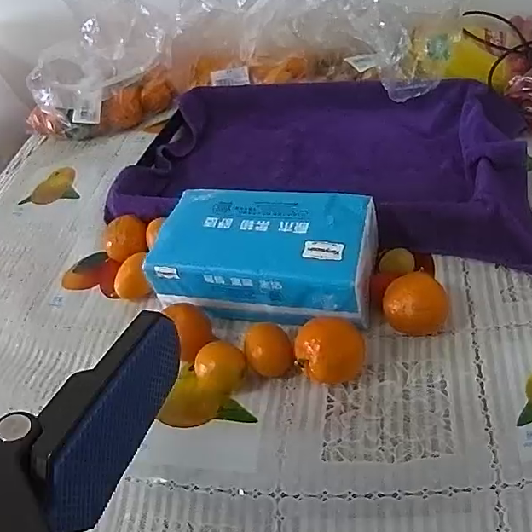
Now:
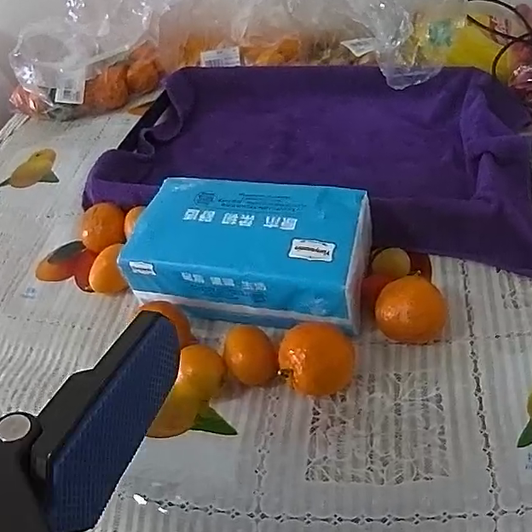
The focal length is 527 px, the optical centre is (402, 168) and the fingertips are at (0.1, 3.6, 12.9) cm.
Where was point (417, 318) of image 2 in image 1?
[421, 311]
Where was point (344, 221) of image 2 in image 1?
[352, 224]
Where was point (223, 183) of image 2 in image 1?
[239, 193]
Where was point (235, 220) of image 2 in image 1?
[251, 226]
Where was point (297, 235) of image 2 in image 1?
[309, 238]
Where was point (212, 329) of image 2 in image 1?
[232, 328]
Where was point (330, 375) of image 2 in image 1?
[342, 365]
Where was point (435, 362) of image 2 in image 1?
[439, 352]
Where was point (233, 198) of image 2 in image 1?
[248, 206]
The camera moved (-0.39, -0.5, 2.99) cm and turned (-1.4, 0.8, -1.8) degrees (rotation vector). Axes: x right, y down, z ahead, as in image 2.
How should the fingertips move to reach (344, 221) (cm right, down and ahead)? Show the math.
In image 1: (352, 224)
Lens distortion: small
With the camera's turn undone = (352, 224) rotated by (1.4, -0.8, 1.8) degrees = (343, 209)
Shift in y = 209 - 221 = -12 px
Pixels from centre = 209 - 168 = 41 px
Depth = (focal length · move down - pixels from centre · move ahead) / shift = (527 · (-0.5) - 41 · 2.99) / (-12) = (-263.5 - 122.59) / (-12) = -386.09 / (-12) = 32.2 cm
Right of the camera = (x - centre x) · depth / focal length = (344 - 402) · 32.2 / 527 = -3.5 cm
Down from the camera = (y - centre y) · depth / focal length = (221 - 168) · 32.2 / 527 = 3.2 cm
Offset = (right, down, depth) - fingertips = (-3.5, 3.2, 32.2) - (0.1, 3.6, 12.9) = (-3.6, -0.4, 19.3) cm
Between the fingers? no
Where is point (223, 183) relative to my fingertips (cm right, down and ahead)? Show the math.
In image 1: (239, 193)
Lens distortion: small
With the camera's turn undone = (239, 193) rotated by (1.4, -0.8, 1.8) degrees = (231, 175)
Shift in x = 231 - 223 = 8 px, too small to triangulate
Depth by eye ≈ 35.1 cm
Right of the camera ≈ -12.5 cm
Down from the camera ≈ 1.1 cm
Offset = (right, down, depth) - fingertips = (-12.5, 1.1, 35.1) - (0.1, 3.6, 12.9) = (-12.6, -2.5, 22.2) cm
Between the fingers? no
